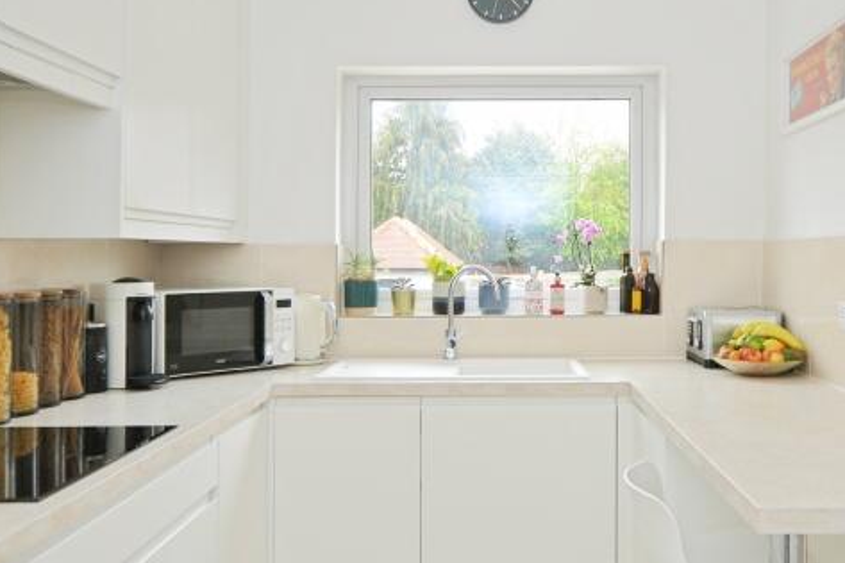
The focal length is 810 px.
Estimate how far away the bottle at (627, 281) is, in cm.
311.9
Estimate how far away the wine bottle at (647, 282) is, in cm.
311.0
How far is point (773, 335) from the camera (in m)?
2.56
